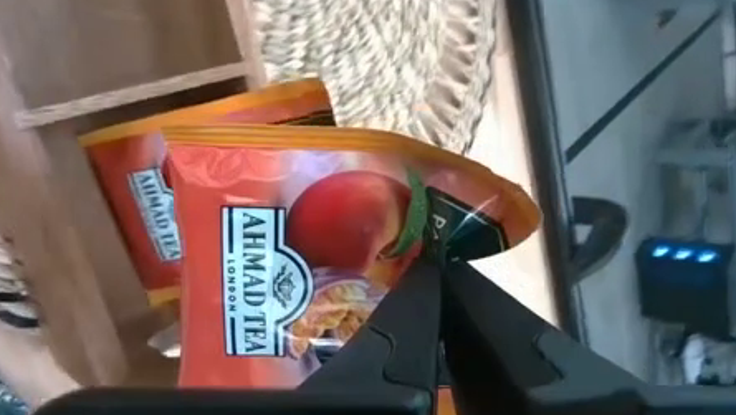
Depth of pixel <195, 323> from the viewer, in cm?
10.9 cm
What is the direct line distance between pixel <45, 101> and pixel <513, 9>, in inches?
12.5 in
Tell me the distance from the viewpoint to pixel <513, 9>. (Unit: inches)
15.0 in
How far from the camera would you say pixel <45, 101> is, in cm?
16.8 cm
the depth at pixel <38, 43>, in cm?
16.5 cm
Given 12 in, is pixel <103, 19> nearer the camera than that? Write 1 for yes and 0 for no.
1
